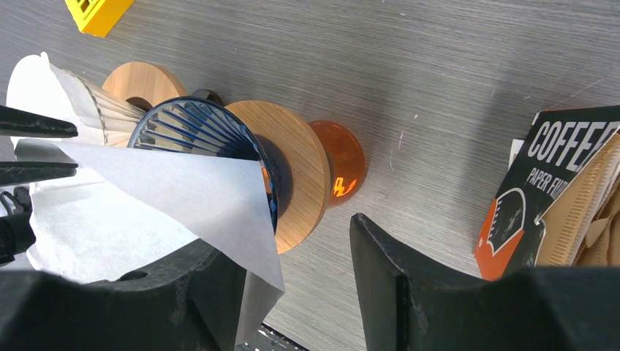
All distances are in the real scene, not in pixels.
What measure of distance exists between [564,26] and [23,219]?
717mm

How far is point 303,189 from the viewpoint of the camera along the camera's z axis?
0.188m

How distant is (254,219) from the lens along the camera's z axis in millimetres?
127

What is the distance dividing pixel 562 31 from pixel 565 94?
4.7 cm

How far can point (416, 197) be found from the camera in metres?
0.301

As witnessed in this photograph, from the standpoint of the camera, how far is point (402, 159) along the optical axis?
300mm

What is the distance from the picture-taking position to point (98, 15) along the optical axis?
1.278ft

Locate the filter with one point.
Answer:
(175, 190)

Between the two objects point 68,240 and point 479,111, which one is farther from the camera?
point 479,111

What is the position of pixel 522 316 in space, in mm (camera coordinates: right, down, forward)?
(26, 16, 38)

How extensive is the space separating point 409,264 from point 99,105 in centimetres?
24.1

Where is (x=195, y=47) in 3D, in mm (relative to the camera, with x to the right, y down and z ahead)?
(-131, -156, 372)

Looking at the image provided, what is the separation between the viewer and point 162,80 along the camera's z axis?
0.276 m

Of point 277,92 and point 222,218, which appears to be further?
point 277,92

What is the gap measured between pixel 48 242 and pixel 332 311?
288mm

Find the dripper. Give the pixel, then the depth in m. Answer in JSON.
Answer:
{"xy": [183, 128], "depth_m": 0.169}

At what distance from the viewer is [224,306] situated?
10.2 cm

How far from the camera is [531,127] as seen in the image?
252mm

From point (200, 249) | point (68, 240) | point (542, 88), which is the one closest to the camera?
point (200, 249)
